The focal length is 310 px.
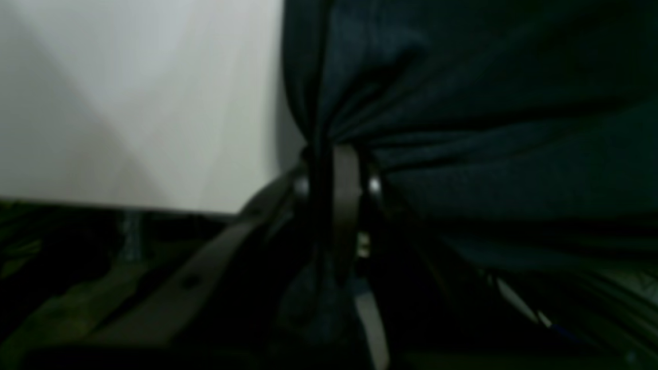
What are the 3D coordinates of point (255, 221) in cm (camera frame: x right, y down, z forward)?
(-1.9, 1.0, 8.2)

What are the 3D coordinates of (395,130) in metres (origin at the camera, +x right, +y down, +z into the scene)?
(0.031, -0.025, 0.145)

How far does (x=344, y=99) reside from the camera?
0.136 metres

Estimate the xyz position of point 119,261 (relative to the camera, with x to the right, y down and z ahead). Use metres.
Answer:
(-0.509, 0.186, 0.752)

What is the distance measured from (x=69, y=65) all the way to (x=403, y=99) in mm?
152

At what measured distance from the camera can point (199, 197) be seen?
0.501 ft

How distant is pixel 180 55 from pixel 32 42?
66 mm

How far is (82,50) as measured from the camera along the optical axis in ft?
0.455

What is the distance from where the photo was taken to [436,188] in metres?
0.157

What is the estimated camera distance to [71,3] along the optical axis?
13.5cm

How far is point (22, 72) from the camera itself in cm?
13.9

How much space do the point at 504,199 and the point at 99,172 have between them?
0.665 ft

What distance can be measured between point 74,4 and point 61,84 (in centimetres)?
3.6

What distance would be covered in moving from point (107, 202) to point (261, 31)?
0.362ft

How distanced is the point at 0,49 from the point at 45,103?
3.0 cm

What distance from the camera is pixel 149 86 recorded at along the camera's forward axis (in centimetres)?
14.3

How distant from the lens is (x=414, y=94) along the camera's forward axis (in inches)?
5.70

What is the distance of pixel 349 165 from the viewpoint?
102mm
